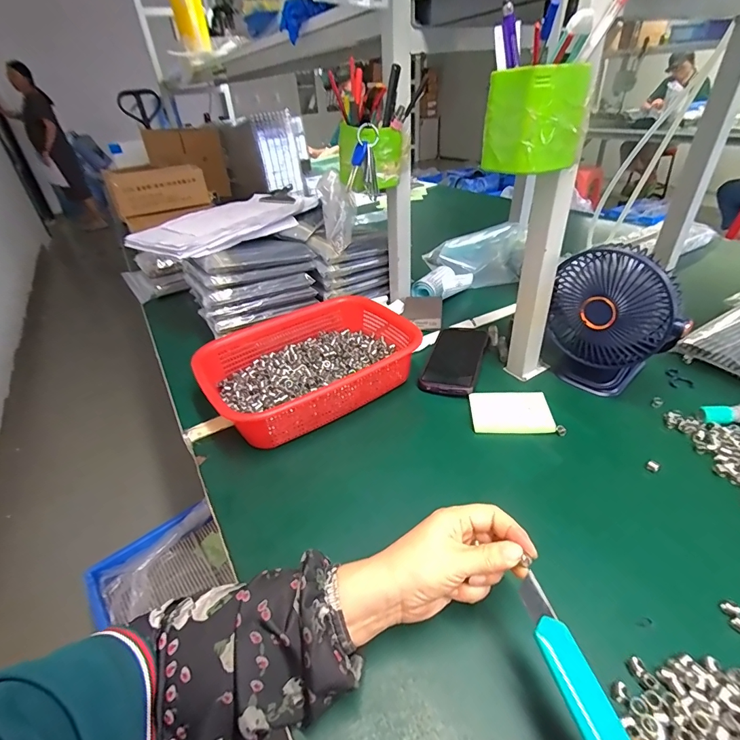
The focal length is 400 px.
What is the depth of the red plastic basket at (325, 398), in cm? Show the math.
Edge pixels: (216, 411), (413, 323)
Actual size: about 31.3 cm
Size in the image = sqrt((413 - 216)^2 + (411 - 323)^2) = 216 px
Depth = focal length * actual size / size in the image = 400 * 31.3 / 216 = 58.0 cm
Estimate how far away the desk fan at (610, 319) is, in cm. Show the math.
Edge pixels: (616, 244), (616, 395)
Actual size: about 19.6 cm
Size in the image = 395 - 244 = 151 px
Depth = focal length * actual size / size in the image = 400 * 19.6 / 151 = 51.9 cm
